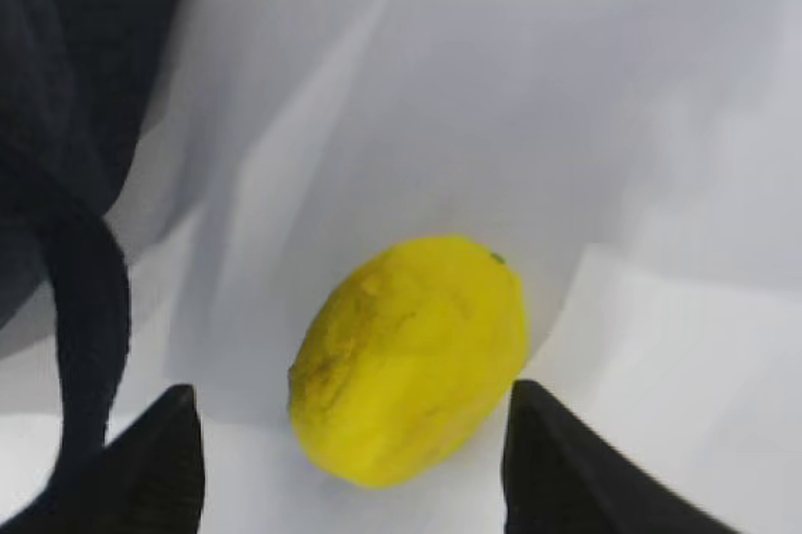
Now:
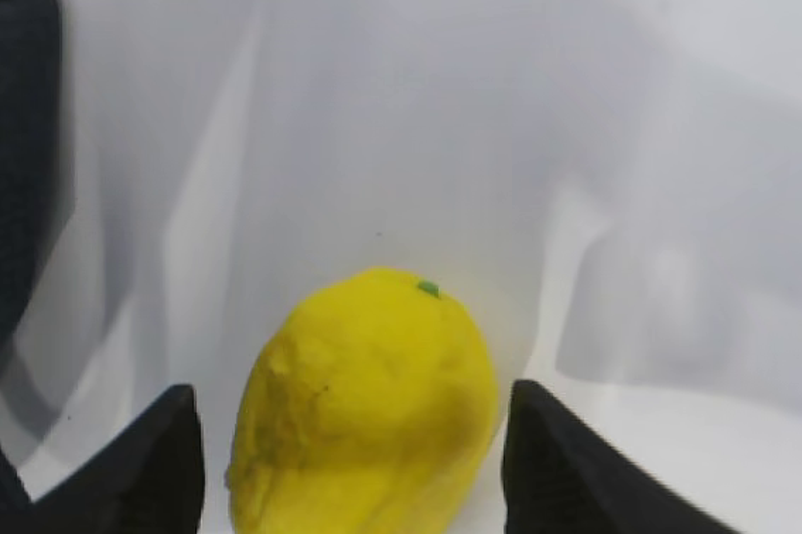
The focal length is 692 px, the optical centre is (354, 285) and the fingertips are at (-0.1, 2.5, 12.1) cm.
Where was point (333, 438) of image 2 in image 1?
[408, 353]
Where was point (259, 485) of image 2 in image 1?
[334, 379]
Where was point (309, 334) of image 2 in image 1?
[403, 271]
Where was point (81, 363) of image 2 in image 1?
[137, 252]
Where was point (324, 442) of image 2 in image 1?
[400, 355]
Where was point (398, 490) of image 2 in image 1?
[448, 405]
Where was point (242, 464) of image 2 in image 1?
[316, 361]
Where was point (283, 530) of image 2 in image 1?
[347, 417]
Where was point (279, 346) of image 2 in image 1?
[373, 274]
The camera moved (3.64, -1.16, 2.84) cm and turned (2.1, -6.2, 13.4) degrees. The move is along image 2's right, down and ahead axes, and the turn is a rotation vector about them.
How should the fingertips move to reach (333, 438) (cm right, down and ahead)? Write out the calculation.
In image 1: (408, 353)
Lens distortion: small
Without the rotation = (408, 353) rotated by (-2.1, 6.2, -13.4) degrees = (502, 356)
Shift in x = 502 − 333 = 169 px
Pixels from centre = 502 − 354 = 148 px
Depth = (focal length × move right − pixels from centre × move ahead) / shift = (692 × 3.64 − 148 × 2.84) / 169 = (2518.88 − 420.32) / 169 = 2098.56 / 169 = 12.4 cm
Right of the camera = (x − centre x) × depth / focal length = (333 − 354) × 12.4 / 692 = -0.4 cm
Down from the camera = (y − centre y) × depth / focal length = (438 − 285) × 12.4 / 692 = 2.7 cm
Offset = (right, down, depth) − fingertips = (-0.4, 2.7, 12.4) − (-0.1, 2.5, 12.1) = (-0.3, 0.2, 0.3) cm
Between the fingers? yes
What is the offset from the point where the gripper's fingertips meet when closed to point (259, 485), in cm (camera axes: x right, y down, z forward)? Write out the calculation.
In image 1: (334, 379)
Lens distortion: small
Without the rotation = (334, 379) rotated by (-2.1, 6.2, -13.4) degrees = (434, 399)
Shift in x = 434 − 259 = 175 px
Pixels from centre = 434 − 354 = 80 px
Depth = (focal length × move right − pixels from centre × move ahead) / shift = (692 × 3.64 − 80 × 2.84) / 175 = (2518.88 − 227.2) / 175 = 2291.68 / 175 = 13.1 cm
Right of the camera = (x − centre x) × depth / focal length = (259 − 354) × 13.1 / 692 = -1.8 cm
Down from the camera = (y − centre y) × depth / focal length = (485 − 285) × 13.1 / 692 = 3.8 cm
Offset = (right, down, depth) − fingertips = (-1.8, 3.8, 13.1) − (-0.1, 2.5, 12.1) = (-1.7, 1.3, 1.0) cm
Between the fingers? maybe
